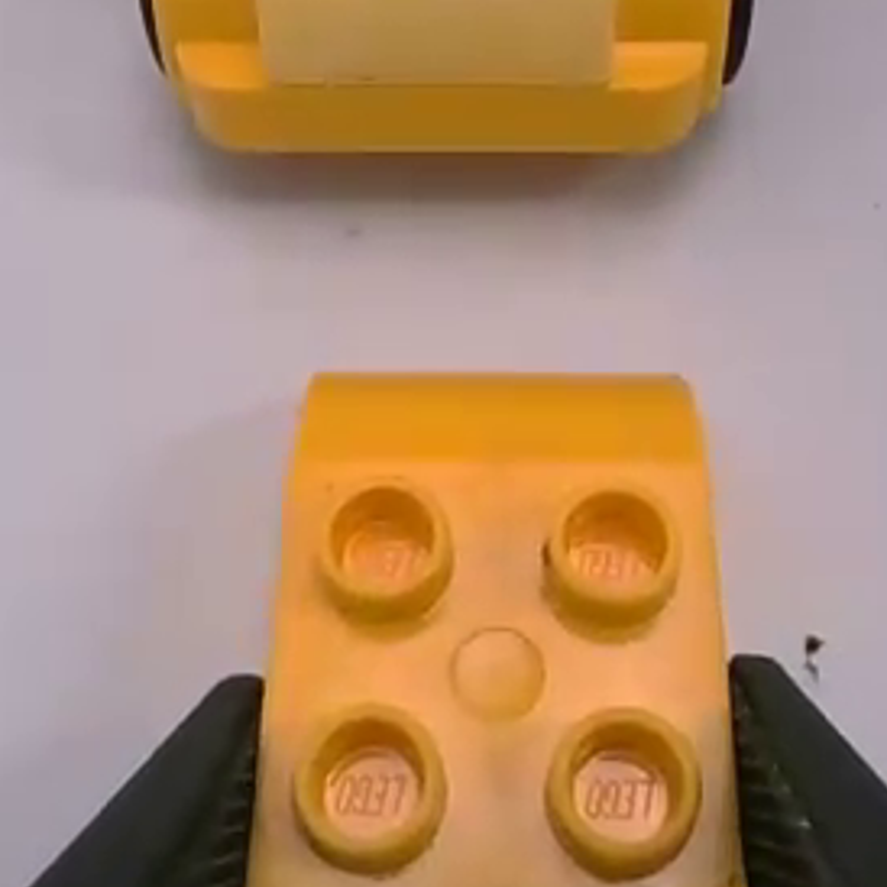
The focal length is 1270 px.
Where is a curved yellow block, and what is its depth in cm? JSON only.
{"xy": [496, 674], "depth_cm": 8.6}
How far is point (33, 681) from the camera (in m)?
0.107
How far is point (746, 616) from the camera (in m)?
0.109
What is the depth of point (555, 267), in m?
0.130
